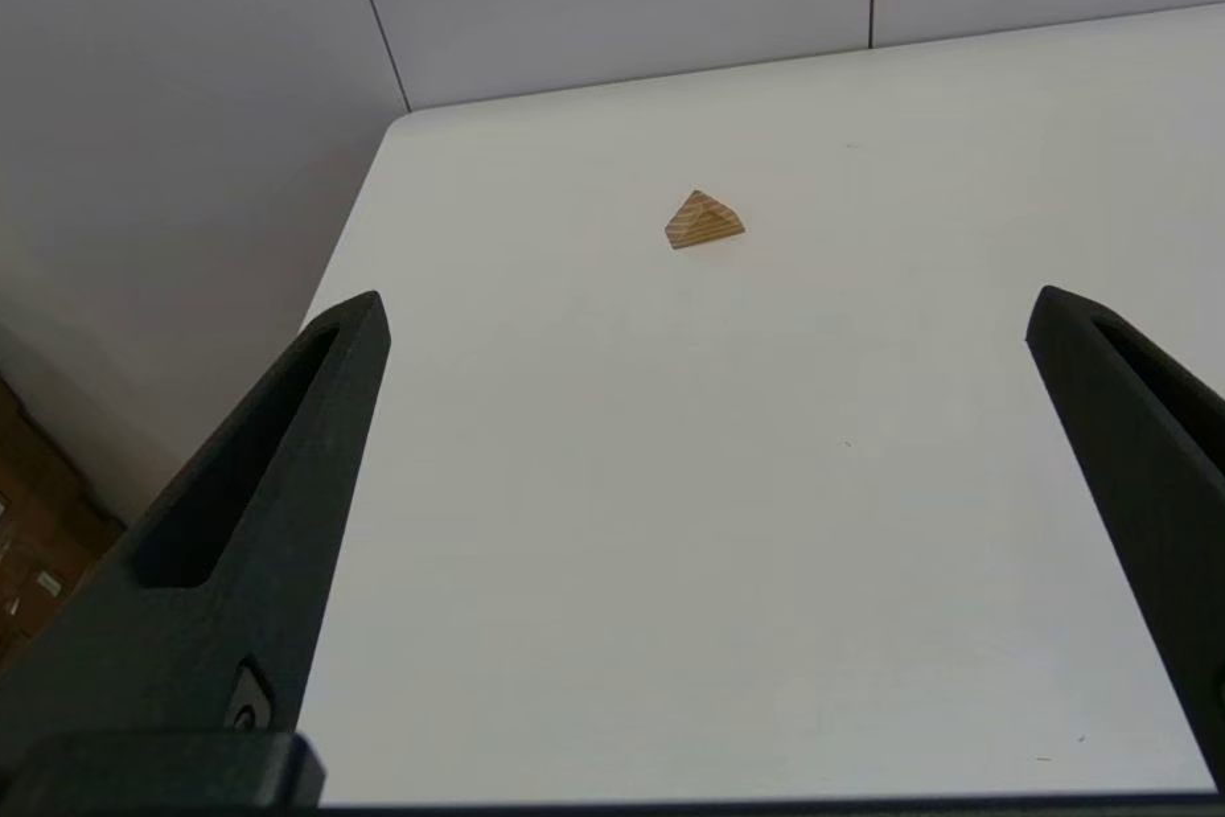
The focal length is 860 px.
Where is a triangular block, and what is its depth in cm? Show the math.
Location: (702, 224)
Edge pixels: (667, 224), (730, 209)
Span in the image = √((730 - 667)² + (224 - 209)²) = 65 px
Actual span ≈ 4.2 cm
Distance = focal length · actual span / span in the image = 860 · 4.2 / 65 = 55.6 cm
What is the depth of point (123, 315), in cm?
88.1
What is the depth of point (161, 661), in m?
0.07
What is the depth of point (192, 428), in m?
1.00
